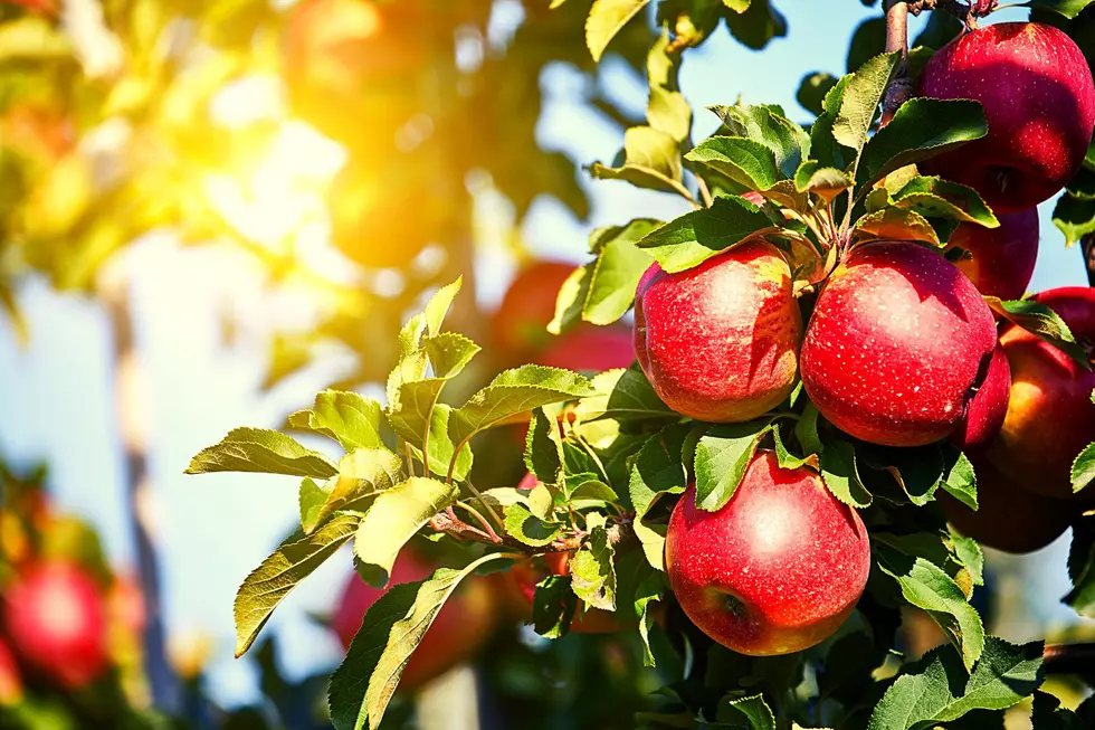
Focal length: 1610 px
Give the depth of the green leaf seen at [950, 676] relative to the camera.
a: 1.18 m
b: 0.64 m
b
Give the depth of the ripe apple seen at [768, 560] relative to the camera.
a: 1.16 m
b: 0.62 m
c: 0.33 m
b
Give the depth of the blurred leaf seen at [262, 456] relative to the camera.
a: 0.62 m
b: 1.62 m
c: 1.00 m
d: 0.38 m
a
Give the depth of point [736, 462] relative to the camera.
a: 2.09 m
b: 1.14 m
c: 0.63 m
c
Give the depth of point [740, 523] relative to the camera.
a: 0.97 m
b: 0.40 m
c: 0.62 m
c
